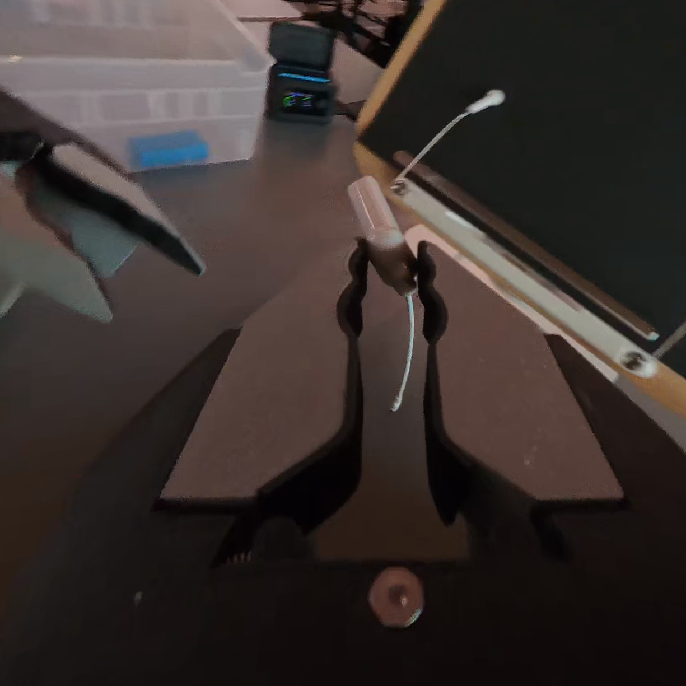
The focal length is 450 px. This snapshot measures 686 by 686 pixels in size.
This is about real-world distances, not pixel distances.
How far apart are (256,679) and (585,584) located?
3.6 centimetres

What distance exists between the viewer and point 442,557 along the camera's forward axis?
0.262m

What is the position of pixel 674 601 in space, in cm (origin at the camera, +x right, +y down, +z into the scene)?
(3.9, 3.0, 5.3)

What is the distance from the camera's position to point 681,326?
249 millimetres

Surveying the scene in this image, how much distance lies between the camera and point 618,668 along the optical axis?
4.6cm

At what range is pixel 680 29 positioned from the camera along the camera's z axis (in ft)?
0.743

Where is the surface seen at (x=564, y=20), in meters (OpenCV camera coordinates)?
(0.145, -0.214, 0.256)

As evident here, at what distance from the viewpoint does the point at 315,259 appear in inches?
15.15

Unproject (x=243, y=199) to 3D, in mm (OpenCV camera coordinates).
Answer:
(-89, -137, 414)

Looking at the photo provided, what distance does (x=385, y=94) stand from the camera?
12.82 inches

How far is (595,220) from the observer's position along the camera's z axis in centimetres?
26.4

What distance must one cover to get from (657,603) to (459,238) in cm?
26.4

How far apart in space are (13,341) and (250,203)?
0.205 metres

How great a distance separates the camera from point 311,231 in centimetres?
40.4

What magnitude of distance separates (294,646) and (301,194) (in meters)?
0.427

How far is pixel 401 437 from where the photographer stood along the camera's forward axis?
301 mm
